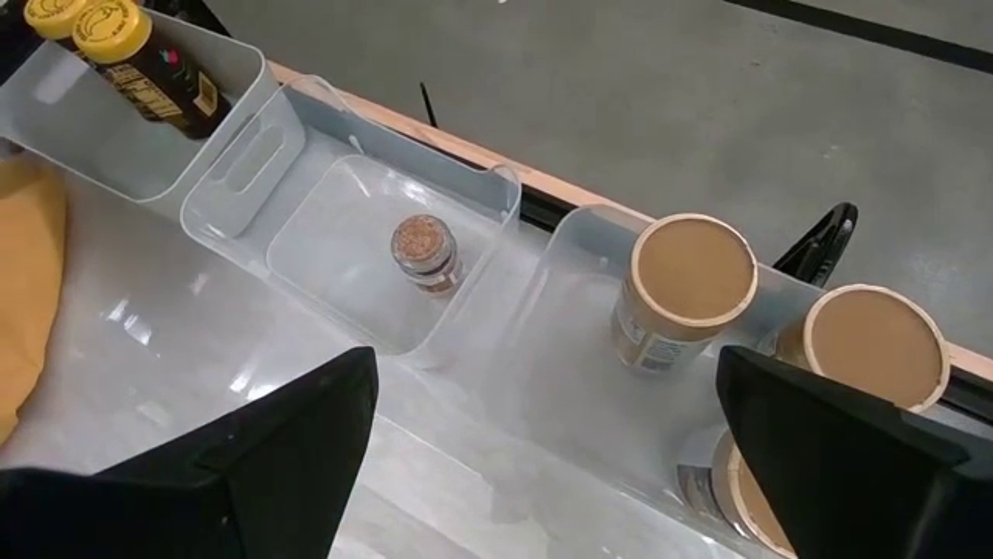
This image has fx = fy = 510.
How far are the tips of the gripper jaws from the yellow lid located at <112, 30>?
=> 427 mm
